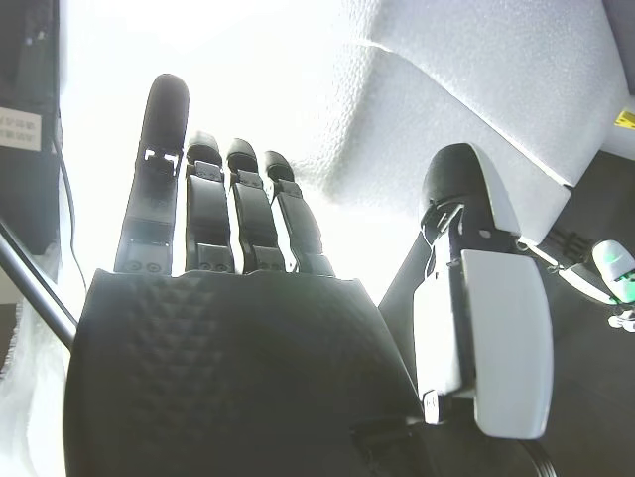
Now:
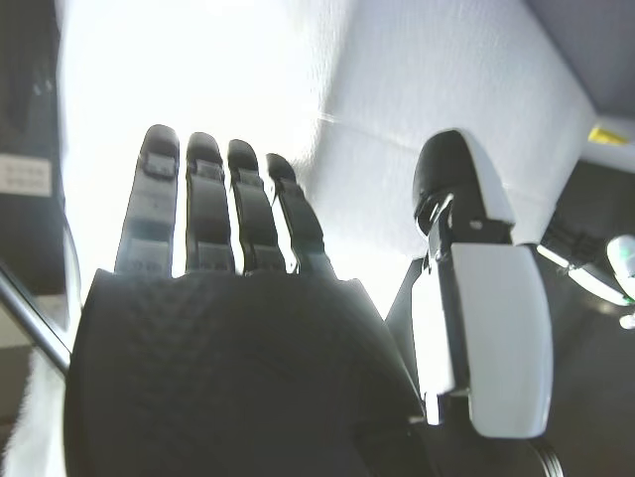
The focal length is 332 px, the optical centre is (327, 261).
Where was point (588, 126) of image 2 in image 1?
[618, 108]
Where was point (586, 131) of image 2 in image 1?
[615, 113]
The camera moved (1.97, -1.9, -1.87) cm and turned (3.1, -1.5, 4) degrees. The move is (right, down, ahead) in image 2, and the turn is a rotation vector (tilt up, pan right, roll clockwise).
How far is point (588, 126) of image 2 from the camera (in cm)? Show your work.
Same point in image 1: (618, 108)
Lens distortion: too large to triangulate
Depth by eye ≈ 41.0 cm
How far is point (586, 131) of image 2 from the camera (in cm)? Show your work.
Same point in image 1: (615, 113)
Lens distortion: too large to triangulate
Depth by eye ≈ 41.2 cm
